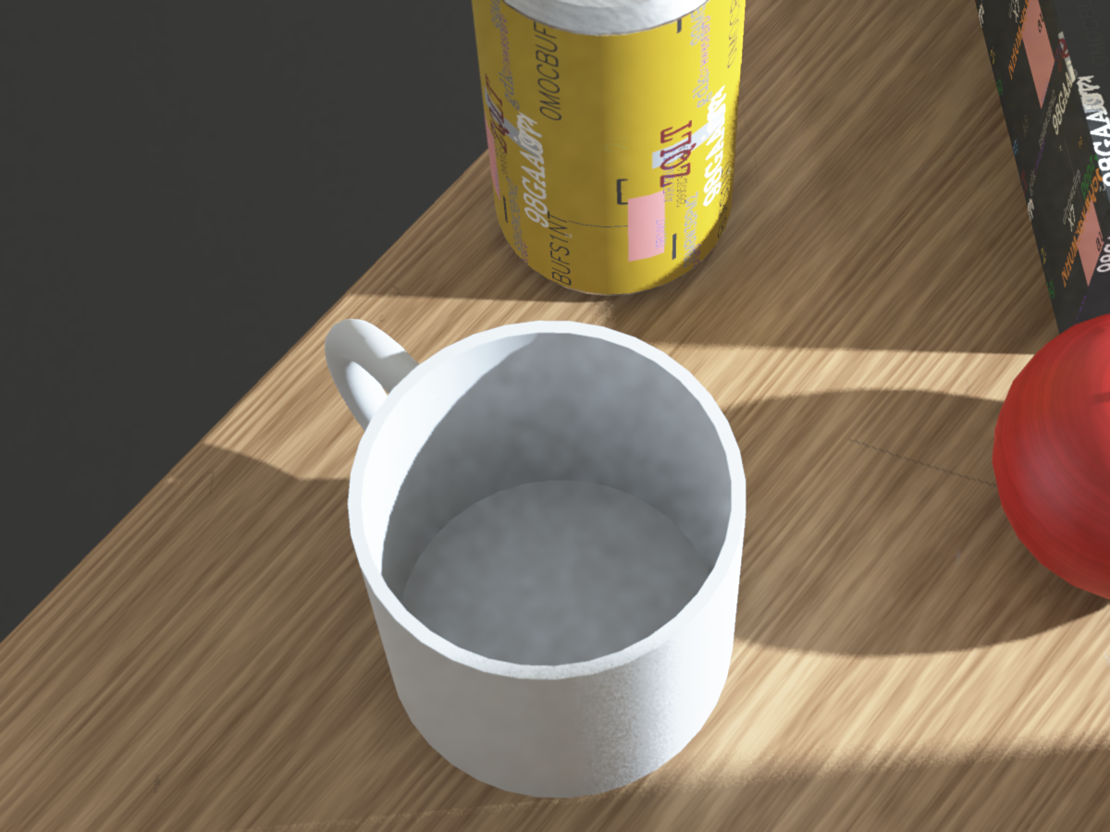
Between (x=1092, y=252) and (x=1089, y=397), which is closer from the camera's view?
(x=1089, y=397)

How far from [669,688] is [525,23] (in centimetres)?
15.3

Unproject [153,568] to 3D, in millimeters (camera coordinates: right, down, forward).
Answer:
(-104, 39, 550)

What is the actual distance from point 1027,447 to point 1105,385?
2.4cm

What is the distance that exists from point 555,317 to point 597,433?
63 mm

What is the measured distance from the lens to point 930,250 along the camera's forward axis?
58.6cm

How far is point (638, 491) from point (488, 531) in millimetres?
40

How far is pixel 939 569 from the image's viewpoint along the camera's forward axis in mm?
541

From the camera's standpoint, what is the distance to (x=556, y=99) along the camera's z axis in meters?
0.503

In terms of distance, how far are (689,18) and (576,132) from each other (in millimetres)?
45

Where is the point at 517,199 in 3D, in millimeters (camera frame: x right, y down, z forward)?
(-10, -57, 557)

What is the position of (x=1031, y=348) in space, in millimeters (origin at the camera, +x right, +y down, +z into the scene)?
(128, -18, 570)

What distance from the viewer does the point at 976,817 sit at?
1.676 feet

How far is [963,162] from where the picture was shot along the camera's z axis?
0.599 m

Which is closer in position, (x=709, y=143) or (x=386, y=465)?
(x=386, y=465)

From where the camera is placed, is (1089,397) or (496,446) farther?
(496,446)

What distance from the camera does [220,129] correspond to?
1452 mm

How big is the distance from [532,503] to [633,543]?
2.8cm

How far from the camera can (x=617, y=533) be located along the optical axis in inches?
21.45

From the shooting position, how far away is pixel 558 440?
0.533m

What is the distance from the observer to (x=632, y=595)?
21.13 inches
